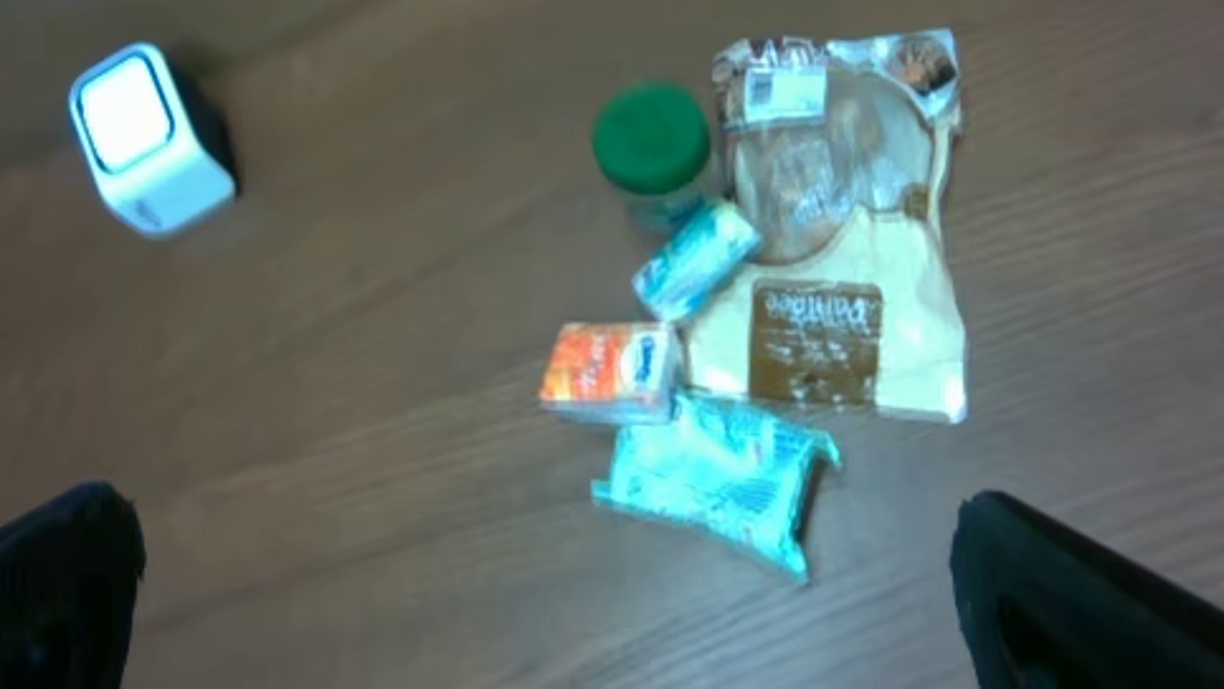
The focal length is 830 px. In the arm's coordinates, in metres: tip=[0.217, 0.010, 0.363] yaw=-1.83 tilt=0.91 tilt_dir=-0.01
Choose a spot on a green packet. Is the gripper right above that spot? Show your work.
Green packet: pixel (708, 472)
Spot straight below the gripper: (788, 597)
Gap right in the picture ~ -0.034 m
Gap up in the picture ~ 0.060 m
Picture right, in the arm's axes = (cos(yaw), sin(yaw)) = (cos(-1.83), sin(-1.83)) = (-0.256, -0.967)
Picture up, in the arm's axes = (-sin(yaw), cos(yaw)) = (0.967, -0.256)
Move = gap right * picture right + gap up * picture up = -0.034 * (-0.256, -0.967) + 0.060 * (0.967, -0.256) = (0.067, 0.018) m
Goal = tip + move = (0.217, 0.010) + (0.067, 0.018) = (0.284, 0.028) m
Length of the move = sqrt(0.067**2 + 0.018**2) = 0.069 m
Lined up (within 0.02 m)? 0.069 >= 0.02, so no
